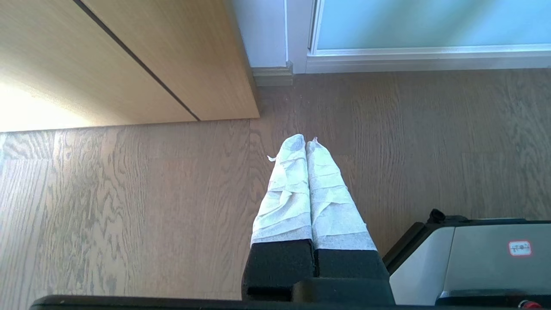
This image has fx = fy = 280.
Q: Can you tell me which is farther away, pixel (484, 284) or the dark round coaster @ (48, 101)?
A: Not visible
